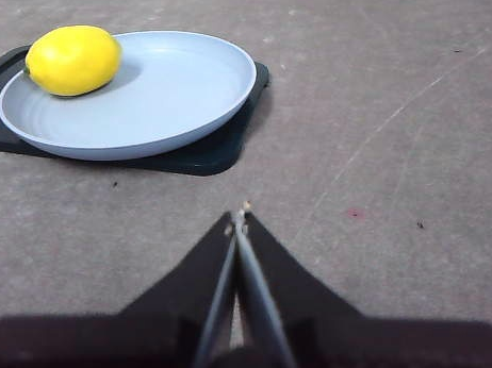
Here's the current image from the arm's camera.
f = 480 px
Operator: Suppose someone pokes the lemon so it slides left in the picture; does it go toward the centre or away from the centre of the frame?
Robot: Away from the centre.
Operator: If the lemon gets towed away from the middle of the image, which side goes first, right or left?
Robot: Left.
